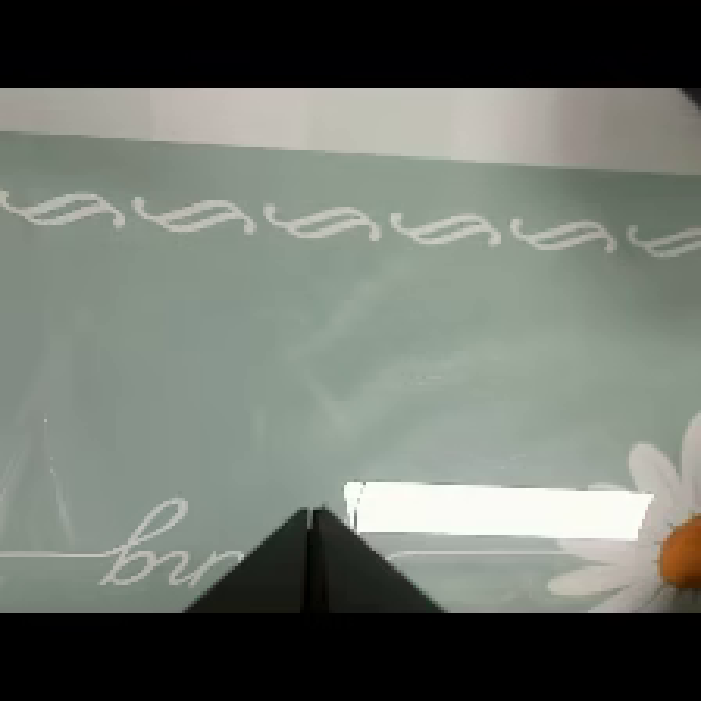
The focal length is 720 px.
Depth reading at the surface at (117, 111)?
Approximately 0.196m.
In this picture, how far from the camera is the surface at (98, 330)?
Approximately 0.225m.
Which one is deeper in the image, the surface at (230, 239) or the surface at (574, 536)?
The surface at (574, 536).
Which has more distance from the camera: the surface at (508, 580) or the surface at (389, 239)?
The surface at (508, 580).
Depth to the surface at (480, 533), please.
Approximately 0.280m.
